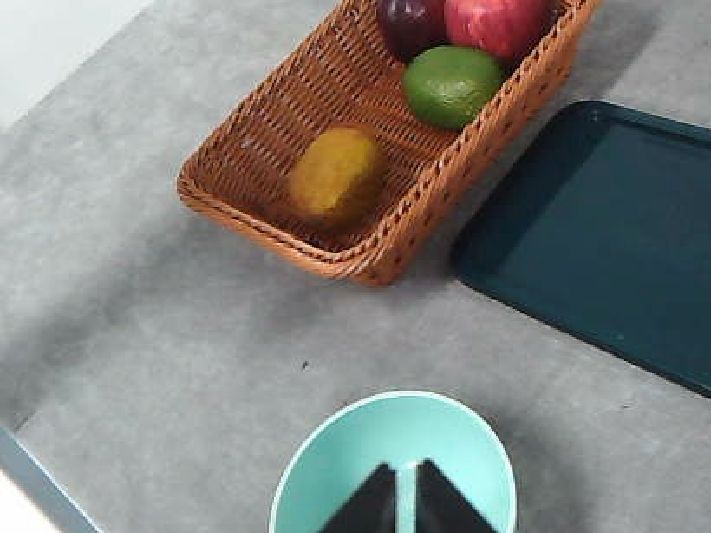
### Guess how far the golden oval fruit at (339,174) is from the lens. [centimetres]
50.3 centimetres.

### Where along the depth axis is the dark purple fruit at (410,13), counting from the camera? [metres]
0.554 metres.

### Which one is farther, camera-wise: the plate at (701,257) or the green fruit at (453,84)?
The green fruit.

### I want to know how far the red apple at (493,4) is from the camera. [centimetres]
51.2 centimetres.

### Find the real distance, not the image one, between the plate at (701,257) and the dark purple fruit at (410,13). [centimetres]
26.7 centimetres.

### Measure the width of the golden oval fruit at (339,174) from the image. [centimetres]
7.2 centimetres.

